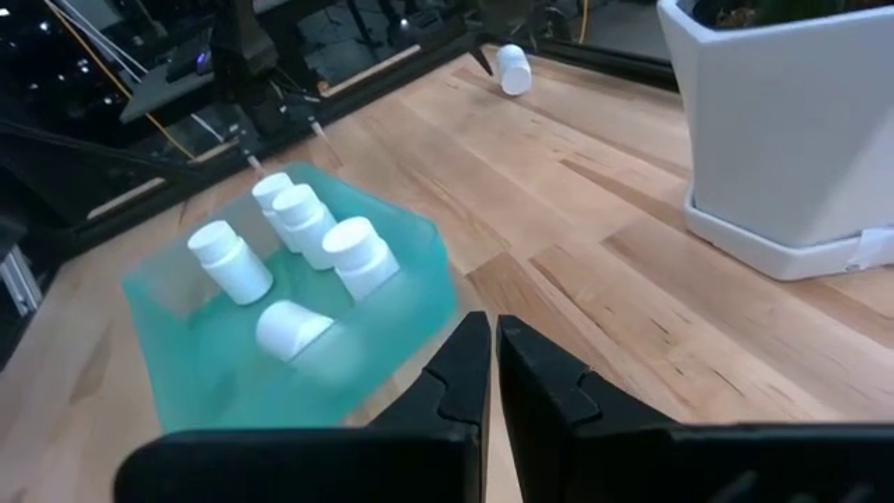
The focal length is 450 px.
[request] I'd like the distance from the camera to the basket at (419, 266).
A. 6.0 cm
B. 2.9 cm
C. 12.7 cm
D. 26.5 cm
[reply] D. 26.5 cm
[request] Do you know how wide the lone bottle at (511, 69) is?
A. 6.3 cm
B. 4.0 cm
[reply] B. 4.0 cm
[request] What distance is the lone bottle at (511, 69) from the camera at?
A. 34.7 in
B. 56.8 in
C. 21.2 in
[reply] C. 21.2 in
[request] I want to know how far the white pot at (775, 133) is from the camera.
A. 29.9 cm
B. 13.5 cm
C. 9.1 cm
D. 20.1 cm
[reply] D. 20.1 cm
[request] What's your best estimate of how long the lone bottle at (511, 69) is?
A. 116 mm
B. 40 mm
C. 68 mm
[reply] C. 68 mm
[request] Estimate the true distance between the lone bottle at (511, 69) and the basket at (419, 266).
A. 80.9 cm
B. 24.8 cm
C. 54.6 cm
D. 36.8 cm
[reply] D. 36.8 cm
